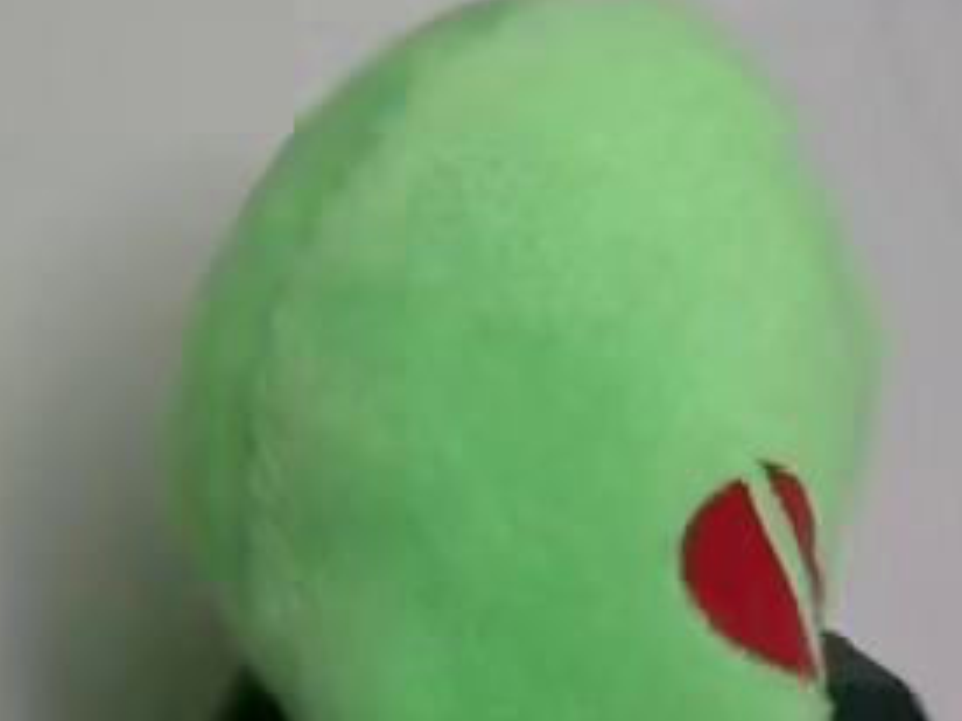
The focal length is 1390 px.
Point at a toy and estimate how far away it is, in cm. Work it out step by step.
Location: (526, 393)
Endpoints: (260, 677), (820, 677)
Size in pixels = 820 - 260 = 560 px
Physical size ≈ 2.7 cm
Distance = focal length * physical size / size in pixels = 1390 * 2.7 / 560 = 6.7 cm
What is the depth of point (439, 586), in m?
0.064
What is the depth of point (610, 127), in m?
0.071
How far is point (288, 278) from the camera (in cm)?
7.1
